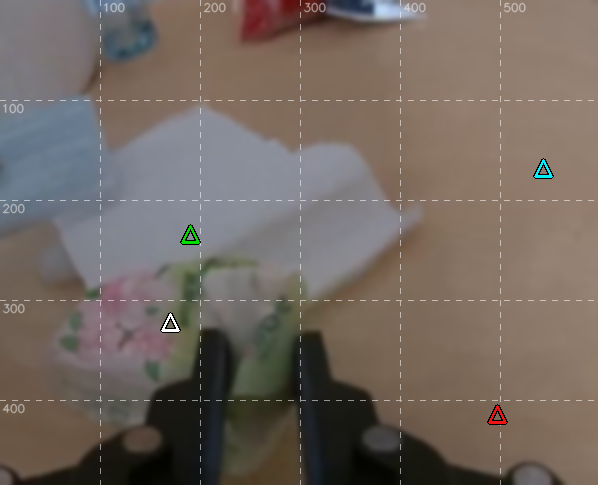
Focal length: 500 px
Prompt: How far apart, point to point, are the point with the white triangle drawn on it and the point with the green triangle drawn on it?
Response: 7.1 cm

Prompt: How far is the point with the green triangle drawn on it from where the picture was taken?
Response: 19.6 cm

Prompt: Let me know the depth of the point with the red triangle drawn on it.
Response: 13.7 cm

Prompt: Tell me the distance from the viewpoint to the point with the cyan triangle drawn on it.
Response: 20.7 cm

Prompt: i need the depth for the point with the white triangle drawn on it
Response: 13.0 cm

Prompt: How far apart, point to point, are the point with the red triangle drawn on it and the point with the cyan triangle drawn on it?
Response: 12.2 cm

